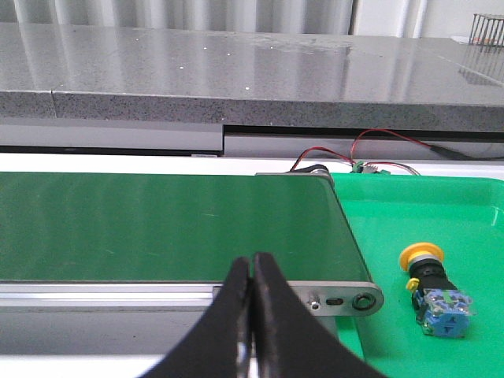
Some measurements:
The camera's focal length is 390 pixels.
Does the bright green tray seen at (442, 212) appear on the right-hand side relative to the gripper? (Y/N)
Y
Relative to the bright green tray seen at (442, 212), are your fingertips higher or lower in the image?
Lower.
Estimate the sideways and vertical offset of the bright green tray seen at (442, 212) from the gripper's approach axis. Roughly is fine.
22 centimeters right, 13 centimeters down.
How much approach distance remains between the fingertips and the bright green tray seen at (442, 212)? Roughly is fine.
Roughly 32 centimeters.
